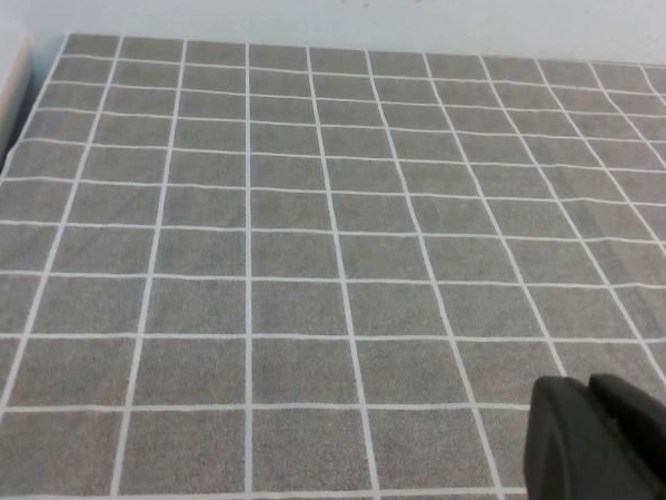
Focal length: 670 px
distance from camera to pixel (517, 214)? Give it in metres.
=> Approx. 0.418 meters.
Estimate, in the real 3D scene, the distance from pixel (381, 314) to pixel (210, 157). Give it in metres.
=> Approx. 0.160 meters.
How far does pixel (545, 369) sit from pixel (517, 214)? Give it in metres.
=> Approx. 0.124 meters.
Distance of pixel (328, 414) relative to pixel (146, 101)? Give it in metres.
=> Approx. 0.277 meters.
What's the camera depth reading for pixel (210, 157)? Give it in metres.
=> Approx. 0.420 meters.
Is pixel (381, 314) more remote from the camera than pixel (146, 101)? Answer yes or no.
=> No.
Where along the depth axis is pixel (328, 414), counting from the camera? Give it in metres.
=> Approx. 0.284 meters.
